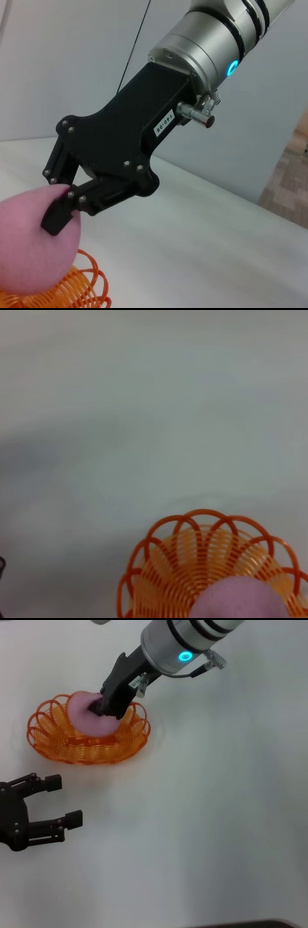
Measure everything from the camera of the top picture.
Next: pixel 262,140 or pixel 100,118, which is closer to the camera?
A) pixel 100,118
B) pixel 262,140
A
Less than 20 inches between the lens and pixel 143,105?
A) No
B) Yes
B
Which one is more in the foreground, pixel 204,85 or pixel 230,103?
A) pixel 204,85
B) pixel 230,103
A
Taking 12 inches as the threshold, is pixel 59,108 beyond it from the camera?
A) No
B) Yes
B
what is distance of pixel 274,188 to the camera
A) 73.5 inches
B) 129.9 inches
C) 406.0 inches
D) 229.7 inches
B
